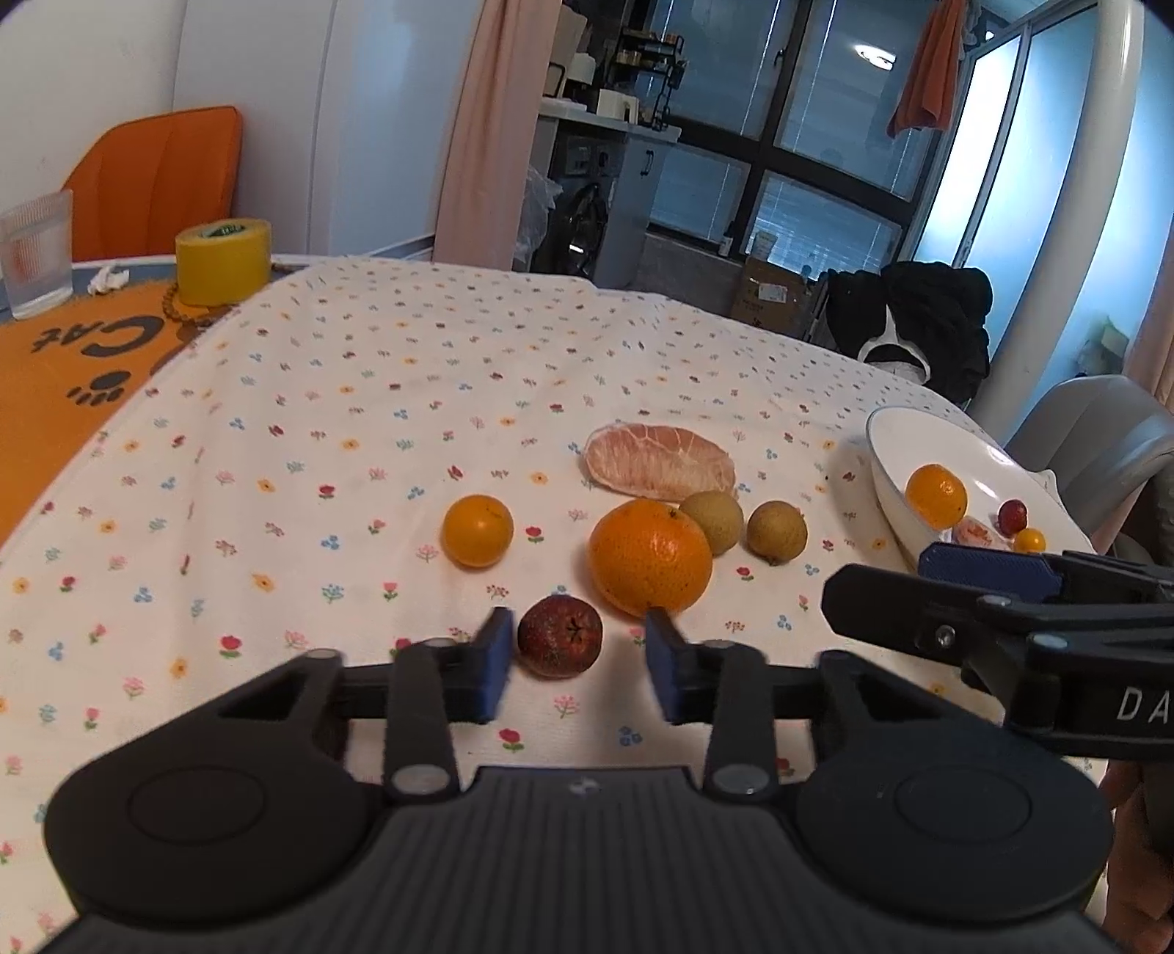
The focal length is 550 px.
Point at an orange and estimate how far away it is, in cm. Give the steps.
Position in the image: (650, 555)
Opposite edges: (588, 562), (710, 551)
Size in pixels = √((710 − 588)² + (562 − 551)²) = 122 px
Real size ≈ 4.2 cm
Depth = focal length × real size / size in pixels = 550 × 4.2 / 122 = 18.9 cm
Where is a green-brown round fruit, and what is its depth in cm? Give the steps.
Position in the image: (776, 531)
Opposite edges: (761, 557), (793, 507)
Size in pixels = √((793 − 761)² + (557 − 507)²) = 59 px
Real size ≈ 2.6 cm
Depth = focal length × real size / size in pixels = 550 × 2.6 / 59 = 24.2 cm
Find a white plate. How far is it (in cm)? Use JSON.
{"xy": [907, 439], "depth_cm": 31.1}
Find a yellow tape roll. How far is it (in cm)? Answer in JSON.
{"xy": [221, 260], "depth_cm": 30.4}
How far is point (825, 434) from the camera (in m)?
0.335
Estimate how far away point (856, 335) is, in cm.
107.0
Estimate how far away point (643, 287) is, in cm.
272.3
